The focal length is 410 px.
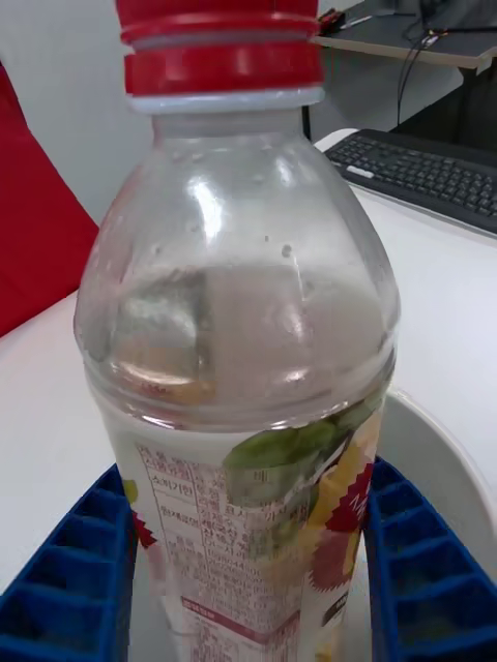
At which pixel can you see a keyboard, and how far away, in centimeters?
(424,175), 70.0 centimeters

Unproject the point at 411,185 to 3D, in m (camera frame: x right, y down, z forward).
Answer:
(0.286, -0.254, 0.689)

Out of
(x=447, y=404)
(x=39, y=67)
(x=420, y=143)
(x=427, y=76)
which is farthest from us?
(x=427, y=76)

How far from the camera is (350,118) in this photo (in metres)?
1.913

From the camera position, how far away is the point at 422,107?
7.044 feet

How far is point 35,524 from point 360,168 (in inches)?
29.89

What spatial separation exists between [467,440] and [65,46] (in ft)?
4.643

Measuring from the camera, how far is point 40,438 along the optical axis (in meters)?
0.538

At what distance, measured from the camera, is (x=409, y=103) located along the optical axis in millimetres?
2085

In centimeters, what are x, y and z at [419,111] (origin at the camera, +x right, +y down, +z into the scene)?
(93.5, -118.9, 214.1)

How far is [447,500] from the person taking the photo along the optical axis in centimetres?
22.5

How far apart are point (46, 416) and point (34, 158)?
389 mm

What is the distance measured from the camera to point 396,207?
69.1 cm

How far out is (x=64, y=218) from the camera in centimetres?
66.8

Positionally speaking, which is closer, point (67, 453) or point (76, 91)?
point (67, 453)

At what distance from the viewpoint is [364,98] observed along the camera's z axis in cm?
188.2

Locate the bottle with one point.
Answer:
(250, 340)

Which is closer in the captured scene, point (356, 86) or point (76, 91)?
point (76, 91)

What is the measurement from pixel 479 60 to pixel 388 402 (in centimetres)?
134.4
